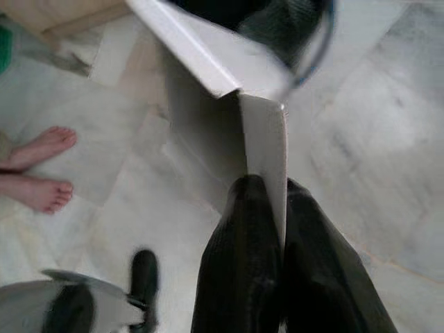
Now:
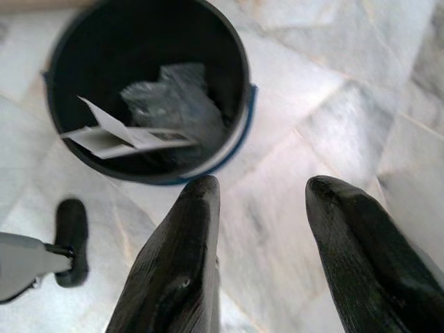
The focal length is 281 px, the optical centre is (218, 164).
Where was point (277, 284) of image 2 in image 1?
[380, 207]
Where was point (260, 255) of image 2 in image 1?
[355, 180]
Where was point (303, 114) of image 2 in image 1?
[370, 43]
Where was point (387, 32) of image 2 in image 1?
out of view
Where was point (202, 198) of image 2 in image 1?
on the gripper
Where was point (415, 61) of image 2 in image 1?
out of view
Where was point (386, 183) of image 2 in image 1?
out of view
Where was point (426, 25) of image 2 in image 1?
out of view
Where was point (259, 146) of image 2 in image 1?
[332, 80]
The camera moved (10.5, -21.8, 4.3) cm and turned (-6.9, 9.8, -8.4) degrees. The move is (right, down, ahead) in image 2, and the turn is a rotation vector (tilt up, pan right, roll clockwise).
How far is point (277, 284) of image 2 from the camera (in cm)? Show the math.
Same point in image 1: (380, 207)
Lens distortion: small
Corrected for the turn = (380, 207) rotated by (6.9, -9.8, 8.4) degrees = (315, 189)
Shift in y = 189 − 284 = -95 px
Pixels from centre = 189 − 164 = 25 px
Depth = (focal length × move down − pixels from centre × move ahead) ÷ shift = (281 × (-21.8) − 25 × 4.3) ÷ (-95) = (-6125.8 − 107.5) ÷ (-95) = -6233.3 ÷ (-95) = 65.6 cm
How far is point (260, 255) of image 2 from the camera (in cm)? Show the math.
Same point in image 1: (355, 180)
Lens distortion: small
Corrected for the turn = (355, 180) rotated by (6.9, -9.8, 8.4) degrees = (298, 161)
Shift in y = 161 − 255 = -94 px
Pixels from centre = 161 − 164 = -3 px
Depth = (focal length × move down − pixels from centre × move ahead) ÷ shift = (281 × (-21.8) − (-3) × 4.3) ÷ (-94) = (-6125.8 − (-12.9)) ÷ (-94) = -6112.9 ÷ (-94) = 65.0 cm
